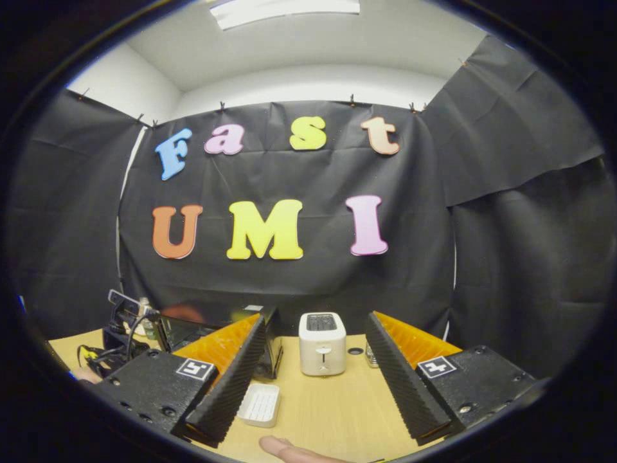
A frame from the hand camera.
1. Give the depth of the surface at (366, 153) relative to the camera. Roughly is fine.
about 94 cm
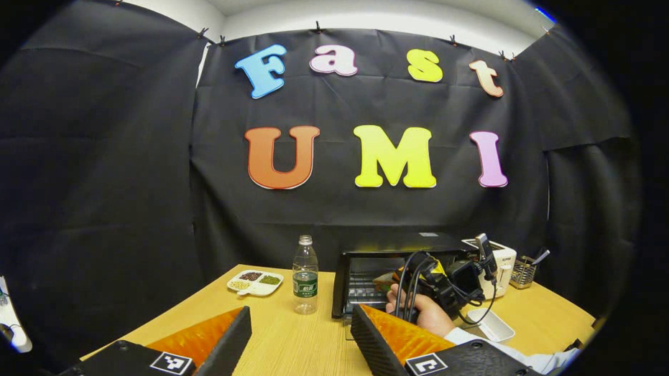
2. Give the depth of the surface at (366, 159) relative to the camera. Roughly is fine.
about 90 cm
